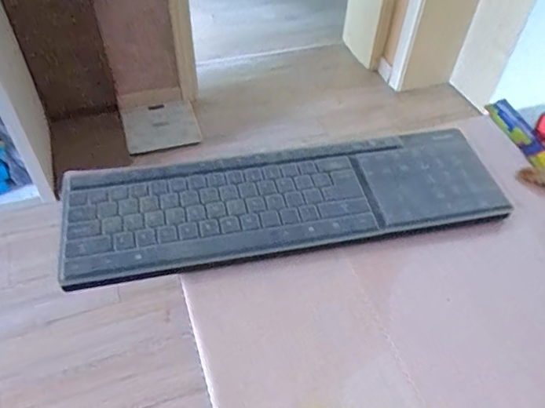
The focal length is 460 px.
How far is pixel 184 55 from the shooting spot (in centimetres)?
157.4

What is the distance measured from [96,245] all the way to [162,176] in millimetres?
95

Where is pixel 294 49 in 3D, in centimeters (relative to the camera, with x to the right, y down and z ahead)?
(10.3, -73.9, 219.2)

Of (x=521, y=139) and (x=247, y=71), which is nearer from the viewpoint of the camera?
(x=521, y=139)

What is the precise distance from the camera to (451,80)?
1.909 metres

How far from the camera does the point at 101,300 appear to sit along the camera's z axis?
1.240 meters

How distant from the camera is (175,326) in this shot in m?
1.197

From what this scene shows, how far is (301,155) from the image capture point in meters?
0.482

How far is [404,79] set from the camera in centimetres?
188.8

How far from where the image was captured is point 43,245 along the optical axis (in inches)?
55.62

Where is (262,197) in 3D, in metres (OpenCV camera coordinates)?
(-0.009, -0.006, 0.443)

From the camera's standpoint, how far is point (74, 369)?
1.143 meters

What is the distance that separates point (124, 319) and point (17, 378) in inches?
10.95

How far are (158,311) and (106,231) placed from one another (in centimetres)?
86.3

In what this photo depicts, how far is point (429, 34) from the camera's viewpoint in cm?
174.4

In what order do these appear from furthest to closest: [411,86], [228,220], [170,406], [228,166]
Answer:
[411,86]
[170,406]
[228,166]
[228,220]

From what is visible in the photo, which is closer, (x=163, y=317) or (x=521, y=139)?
(x=521, y=139)

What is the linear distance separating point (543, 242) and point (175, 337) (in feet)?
3.080

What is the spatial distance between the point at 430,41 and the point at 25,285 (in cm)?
163.9

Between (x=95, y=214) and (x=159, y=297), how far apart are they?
0.865m

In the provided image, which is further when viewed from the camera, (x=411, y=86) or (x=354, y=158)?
(x=411, y=86)

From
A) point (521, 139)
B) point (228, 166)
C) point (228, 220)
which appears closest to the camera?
point (228, 220)

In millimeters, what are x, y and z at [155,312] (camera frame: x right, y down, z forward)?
(-311, 290, 1224)
